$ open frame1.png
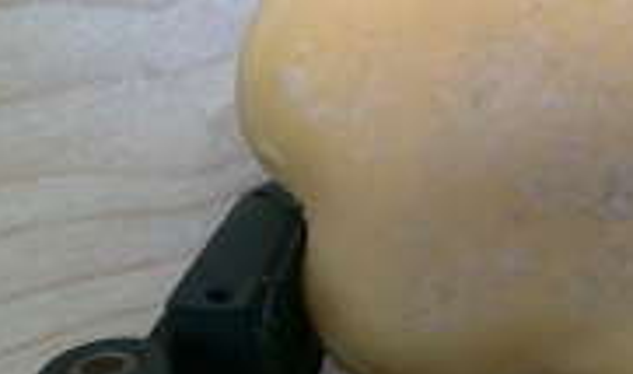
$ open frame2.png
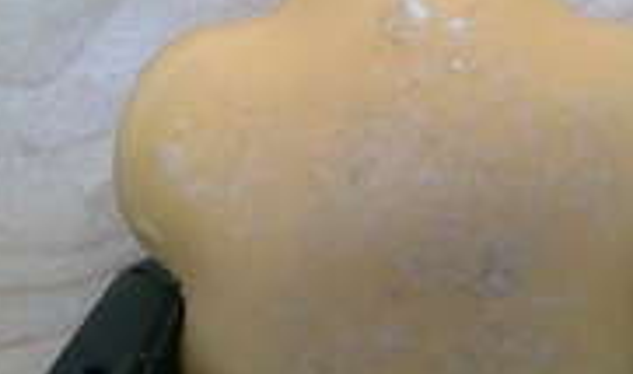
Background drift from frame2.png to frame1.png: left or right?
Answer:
right
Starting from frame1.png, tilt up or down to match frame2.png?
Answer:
up
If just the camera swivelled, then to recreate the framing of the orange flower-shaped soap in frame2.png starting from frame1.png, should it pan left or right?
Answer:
right
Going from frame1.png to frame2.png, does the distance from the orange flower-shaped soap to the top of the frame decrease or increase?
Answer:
increase
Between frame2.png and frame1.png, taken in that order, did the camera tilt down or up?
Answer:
down
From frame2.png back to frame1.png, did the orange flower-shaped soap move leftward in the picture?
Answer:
no
